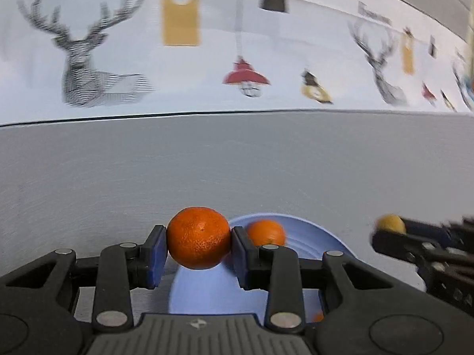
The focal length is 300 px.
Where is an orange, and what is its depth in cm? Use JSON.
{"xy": [199, 237], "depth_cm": 14.0}
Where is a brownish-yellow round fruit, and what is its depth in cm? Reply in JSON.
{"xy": [391, 223], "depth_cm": 18.4}
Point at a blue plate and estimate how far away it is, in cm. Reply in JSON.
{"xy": [212, 291], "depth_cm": 23.4}
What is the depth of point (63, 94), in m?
0.363
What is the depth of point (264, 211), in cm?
30.8
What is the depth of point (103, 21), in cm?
39.0
